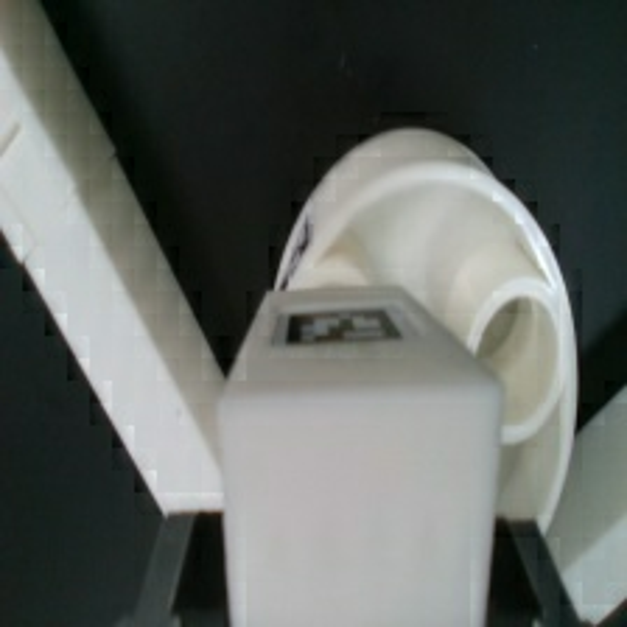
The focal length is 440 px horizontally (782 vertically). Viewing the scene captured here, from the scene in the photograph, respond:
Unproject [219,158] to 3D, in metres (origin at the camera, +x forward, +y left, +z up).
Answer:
(0.155, 0.034, 0.030)

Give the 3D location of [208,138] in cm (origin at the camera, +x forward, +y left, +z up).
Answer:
(15.3, 3.8, 3.3)

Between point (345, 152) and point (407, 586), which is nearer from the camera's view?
point (407, 586)

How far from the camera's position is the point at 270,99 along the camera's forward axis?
0.151 metres

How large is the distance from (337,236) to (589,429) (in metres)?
0.119

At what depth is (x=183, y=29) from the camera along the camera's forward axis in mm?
145

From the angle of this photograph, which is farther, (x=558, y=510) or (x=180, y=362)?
(x=558, y=510)

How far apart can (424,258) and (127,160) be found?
10.5cm

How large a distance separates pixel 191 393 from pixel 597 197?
5.91 inches

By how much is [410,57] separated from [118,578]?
166 mm

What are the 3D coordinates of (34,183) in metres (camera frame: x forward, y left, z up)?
(0.123, 0.078, 0.019)

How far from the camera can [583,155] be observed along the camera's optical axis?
15.9cm

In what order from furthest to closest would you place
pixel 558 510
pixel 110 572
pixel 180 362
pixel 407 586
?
pixel 110 572
pixel 558 510
pixel 180 362
pixel 407 586

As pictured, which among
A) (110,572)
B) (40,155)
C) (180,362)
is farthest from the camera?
(110,572)

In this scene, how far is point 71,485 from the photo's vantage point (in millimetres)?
179

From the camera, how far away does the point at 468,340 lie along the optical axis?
0.468ft

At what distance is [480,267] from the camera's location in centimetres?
14.8

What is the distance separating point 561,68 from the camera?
15.3 centimetres

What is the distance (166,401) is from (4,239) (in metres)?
0.072

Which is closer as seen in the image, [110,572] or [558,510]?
[558,510]

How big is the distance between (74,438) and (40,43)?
0.085 metres

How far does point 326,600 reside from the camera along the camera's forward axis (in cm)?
6.1

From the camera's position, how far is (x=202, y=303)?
6.48 inches
